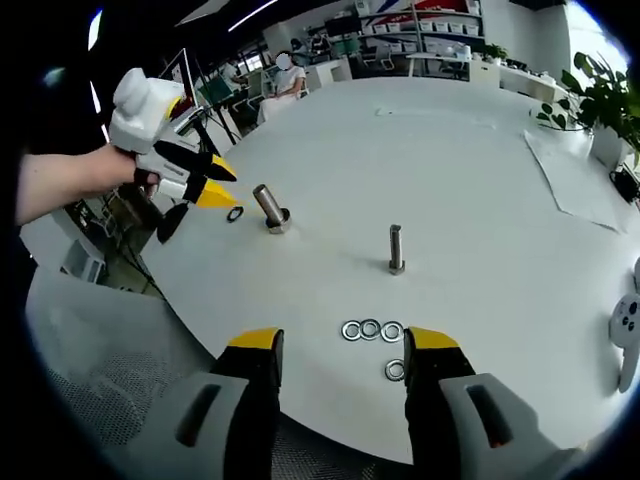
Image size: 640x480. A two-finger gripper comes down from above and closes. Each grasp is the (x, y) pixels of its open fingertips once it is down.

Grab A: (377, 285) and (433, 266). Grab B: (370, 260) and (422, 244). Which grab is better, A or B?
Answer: B

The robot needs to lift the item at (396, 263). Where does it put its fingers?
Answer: [[379, 269], [412, 235]]

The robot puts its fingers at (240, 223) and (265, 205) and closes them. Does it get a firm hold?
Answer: No

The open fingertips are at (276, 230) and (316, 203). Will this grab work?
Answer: No

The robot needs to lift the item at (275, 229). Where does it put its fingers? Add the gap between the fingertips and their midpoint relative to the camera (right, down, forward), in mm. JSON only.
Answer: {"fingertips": [[252, 218], [287, 195]], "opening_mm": 54, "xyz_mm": [-82, -39, 255]}

